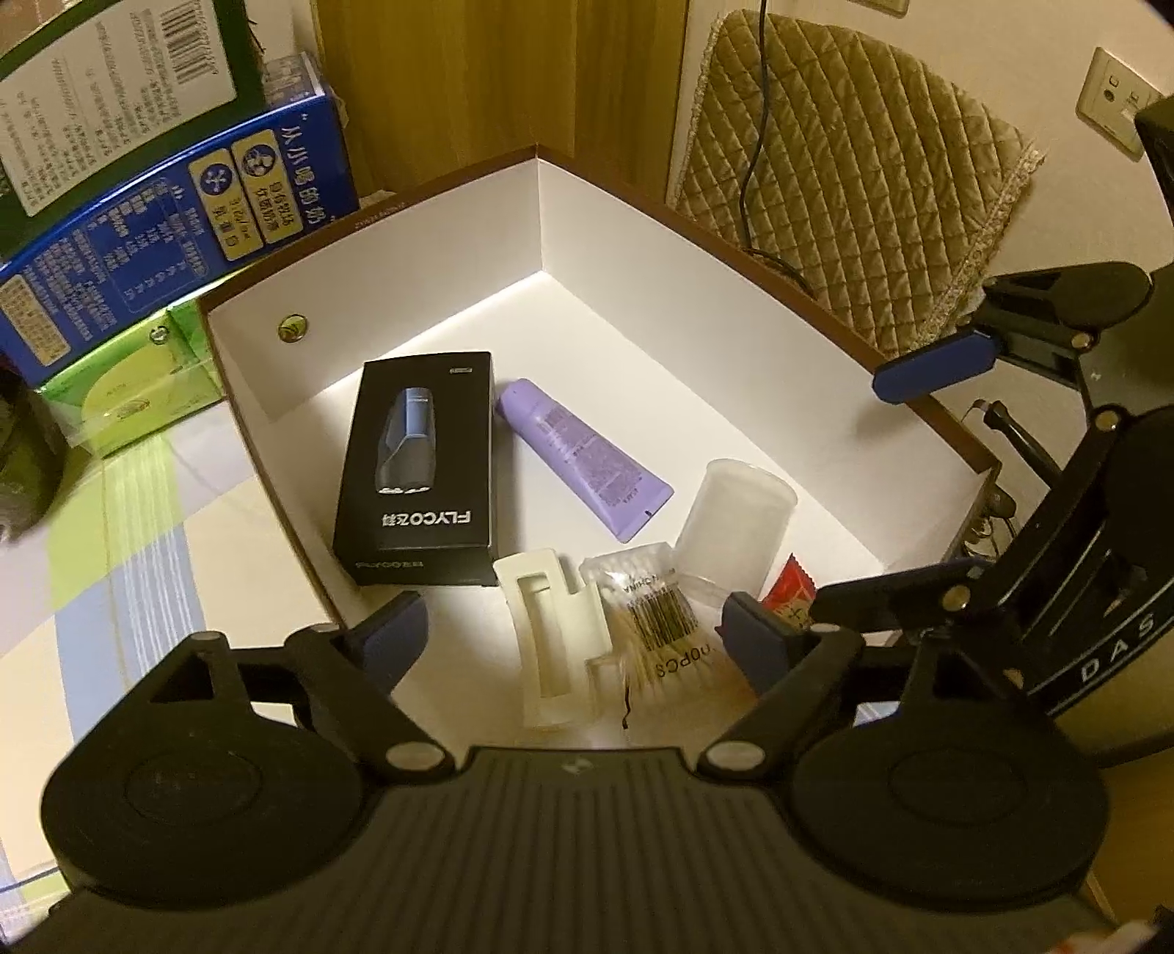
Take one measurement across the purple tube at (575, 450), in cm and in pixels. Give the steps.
Real span ≈ 11.4 cm
Endpoints: (505, 385), (650, 519)
Span in the image = √((650 − 505)² + (519 − 385)²) = 197 px
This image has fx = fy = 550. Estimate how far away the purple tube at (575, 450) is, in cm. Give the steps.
Distance = focal length × real span / span in the image = 550 × 11.4 / 197 = 31.8 cm
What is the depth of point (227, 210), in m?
0.257
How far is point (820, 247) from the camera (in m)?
0.583
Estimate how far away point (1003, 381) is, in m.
0.528
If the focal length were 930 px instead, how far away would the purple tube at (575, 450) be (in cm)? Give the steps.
Distance = focal length × real span / span in the image = 930 × 11.4 / 197 = 53.8 cm
